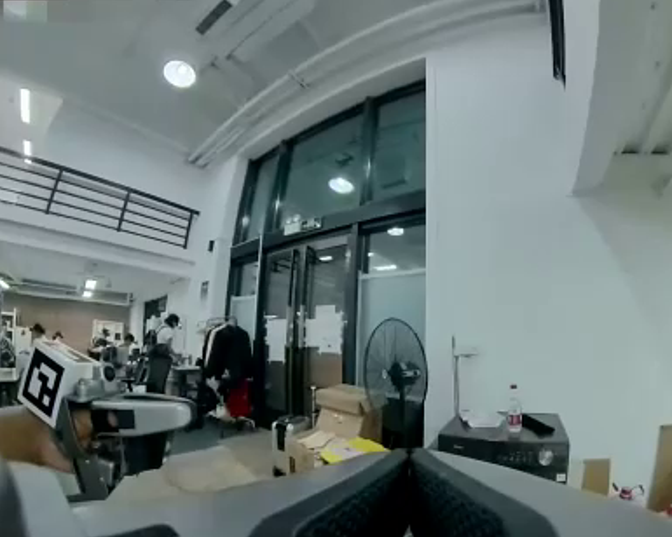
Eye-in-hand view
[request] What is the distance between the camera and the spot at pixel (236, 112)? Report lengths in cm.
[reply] about 448 cm
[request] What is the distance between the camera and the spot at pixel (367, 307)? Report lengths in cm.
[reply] about 273 cm
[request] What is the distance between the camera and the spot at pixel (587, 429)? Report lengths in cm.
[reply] about 96 cm
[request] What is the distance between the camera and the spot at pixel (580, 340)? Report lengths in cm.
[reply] about 116 cm
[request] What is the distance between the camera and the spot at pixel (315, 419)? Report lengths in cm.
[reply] about 237 cm
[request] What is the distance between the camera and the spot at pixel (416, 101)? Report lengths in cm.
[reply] about 318 cm
